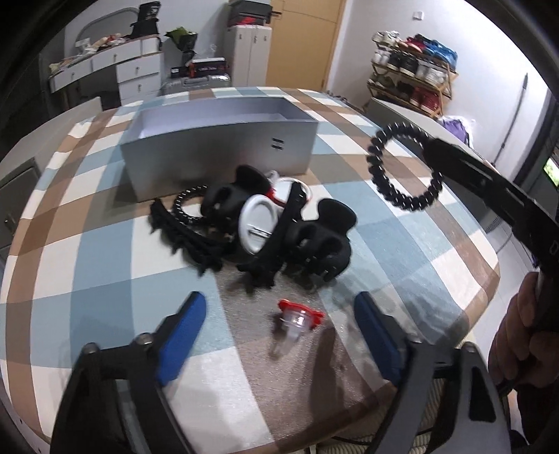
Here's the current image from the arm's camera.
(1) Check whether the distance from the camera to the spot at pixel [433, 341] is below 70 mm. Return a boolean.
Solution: false
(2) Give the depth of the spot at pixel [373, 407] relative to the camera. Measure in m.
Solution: Roughly 0.095 m.
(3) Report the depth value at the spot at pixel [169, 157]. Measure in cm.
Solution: The spot at pixel [169, 157] sits about 15.4 cm away.
